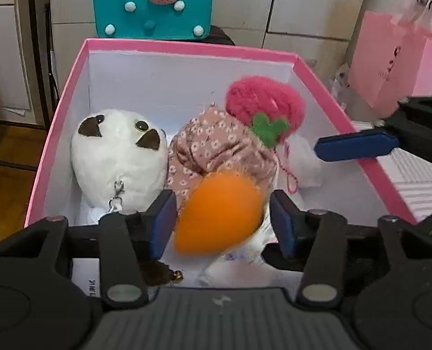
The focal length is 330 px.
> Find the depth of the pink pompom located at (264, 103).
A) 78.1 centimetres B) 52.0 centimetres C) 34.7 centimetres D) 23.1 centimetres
D
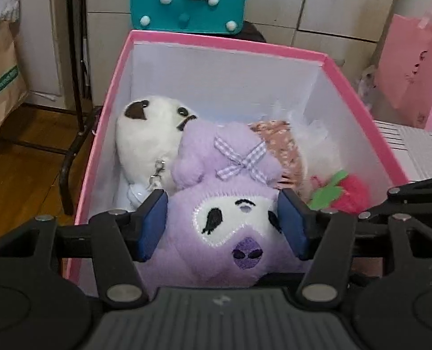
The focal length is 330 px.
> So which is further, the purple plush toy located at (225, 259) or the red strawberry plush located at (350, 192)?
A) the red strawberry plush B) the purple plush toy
A
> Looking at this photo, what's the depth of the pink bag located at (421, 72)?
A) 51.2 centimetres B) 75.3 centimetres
B
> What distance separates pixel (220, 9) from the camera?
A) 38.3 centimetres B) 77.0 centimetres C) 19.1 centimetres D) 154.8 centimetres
B
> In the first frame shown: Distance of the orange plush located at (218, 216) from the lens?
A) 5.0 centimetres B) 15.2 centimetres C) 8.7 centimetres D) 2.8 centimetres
B
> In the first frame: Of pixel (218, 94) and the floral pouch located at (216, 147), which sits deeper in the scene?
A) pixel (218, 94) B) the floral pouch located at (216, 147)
A
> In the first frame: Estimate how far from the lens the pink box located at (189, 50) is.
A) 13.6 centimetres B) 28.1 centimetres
B
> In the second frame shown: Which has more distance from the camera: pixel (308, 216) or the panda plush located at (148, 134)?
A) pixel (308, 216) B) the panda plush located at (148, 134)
B
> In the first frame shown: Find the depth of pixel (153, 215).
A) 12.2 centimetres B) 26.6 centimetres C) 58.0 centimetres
A
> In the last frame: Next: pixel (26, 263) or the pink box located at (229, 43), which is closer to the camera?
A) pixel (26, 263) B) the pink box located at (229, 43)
A
